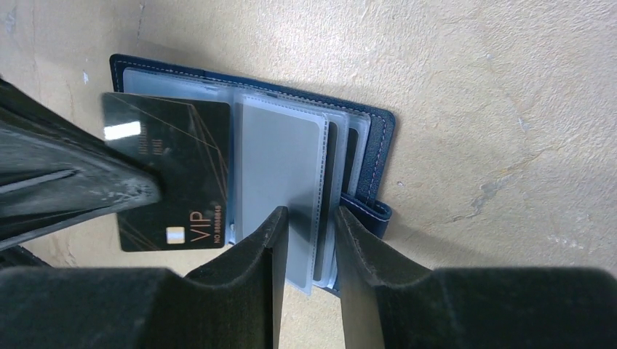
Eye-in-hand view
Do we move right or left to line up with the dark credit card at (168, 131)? left
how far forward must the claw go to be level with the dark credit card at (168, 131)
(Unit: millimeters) 29 mm
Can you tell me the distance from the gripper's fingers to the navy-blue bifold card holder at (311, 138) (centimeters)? 3.5 cm
